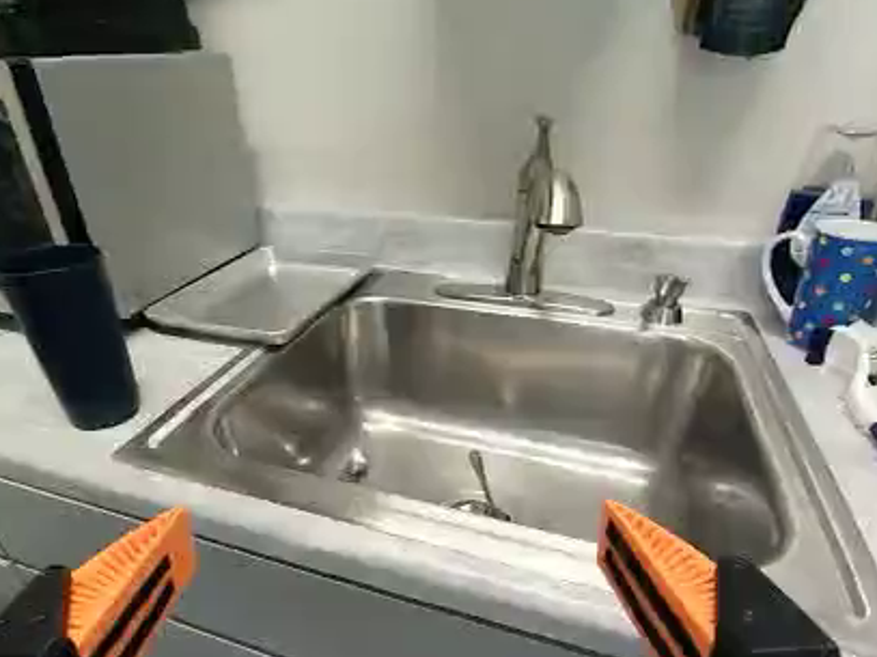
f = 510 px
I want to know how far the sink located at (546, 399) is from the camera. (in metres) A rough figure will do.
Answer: 0.77 m.
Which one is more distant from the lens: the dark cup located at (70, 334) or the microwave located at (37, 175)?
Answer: The microwave.
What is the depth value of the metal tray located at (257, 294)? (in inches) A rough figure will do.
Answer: 32 in.
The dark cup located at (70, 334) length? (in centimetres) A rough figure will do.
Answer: 18 cm.
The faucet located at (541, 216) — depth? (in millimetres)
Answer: 521 mm.
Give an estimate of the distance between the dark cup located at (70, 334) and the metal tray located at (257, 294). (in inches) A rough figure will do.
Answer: 15 in.
